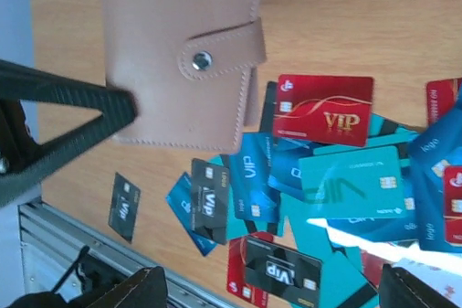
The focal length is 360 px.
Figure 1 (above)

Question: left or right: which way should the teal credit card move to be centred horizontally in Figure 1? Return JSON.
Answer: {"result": "left"}

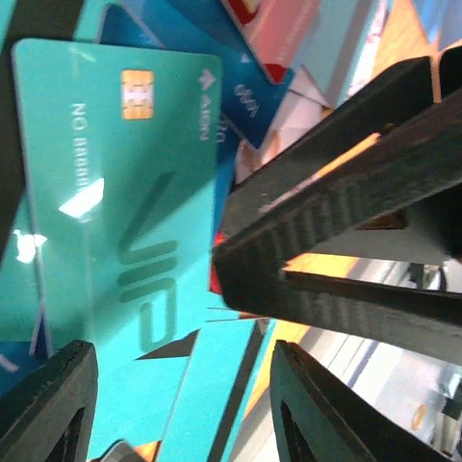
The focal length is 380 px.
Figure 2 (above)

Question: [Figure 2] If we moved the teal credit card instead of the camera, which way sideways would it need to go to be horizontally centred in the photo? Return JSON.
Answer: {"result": "right"}

